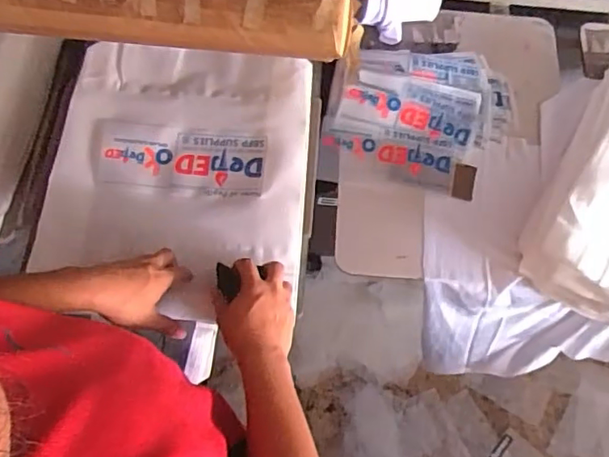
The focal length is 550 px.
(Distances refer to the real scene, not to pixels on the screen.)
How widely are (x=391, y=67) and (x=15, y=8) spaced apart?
0.697m

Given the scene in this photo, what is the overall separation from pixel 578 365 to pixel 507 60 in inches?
38.23

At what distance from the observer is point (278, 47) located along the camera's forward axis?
1.314 ft

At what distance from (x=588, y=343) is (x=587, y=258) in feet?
0.859

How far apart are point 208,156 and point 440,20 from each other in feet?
1.836

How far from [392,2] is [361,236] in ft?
1.433

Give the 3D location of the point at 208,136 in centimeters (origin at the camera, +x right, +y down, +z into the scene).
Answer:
(-13.8, -13.3, 79.0)

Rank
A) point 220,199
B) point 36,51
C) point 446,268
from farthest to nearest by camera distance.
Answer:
point 36,51
point 446,268
point 220,199

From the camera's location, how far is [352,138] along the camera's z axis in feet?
3.092

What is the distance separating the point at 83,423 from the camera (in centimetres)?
26.8

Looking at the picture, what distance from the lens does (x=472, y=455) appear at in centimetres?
145.5

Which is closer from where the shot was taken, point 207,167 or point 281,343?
point 281,343

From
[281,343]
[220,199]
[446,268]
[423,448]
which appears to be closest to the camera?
[281,343]

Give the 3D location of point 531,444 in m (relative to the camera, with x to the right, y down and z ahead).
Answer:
(0.612, 0.581, 1.475)

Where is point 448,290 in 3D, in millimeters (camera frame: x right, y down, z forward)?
(230, 98, 874)

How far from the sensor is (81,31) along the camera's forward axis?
0.403m

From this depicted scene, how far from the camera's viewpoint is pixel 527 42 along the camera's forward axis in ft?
3.407

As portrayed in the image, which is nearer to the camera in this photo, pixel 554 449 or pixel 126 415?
pixel 126 415

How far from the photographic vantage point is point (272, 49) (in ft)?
1.325

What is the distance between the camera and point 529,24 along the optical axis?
1.056m

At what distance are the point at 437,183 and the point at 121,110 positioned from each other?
0.511 m

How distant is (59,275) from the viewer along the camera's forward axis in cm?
55.8

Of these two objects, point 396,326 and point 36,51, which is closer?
point 36,51
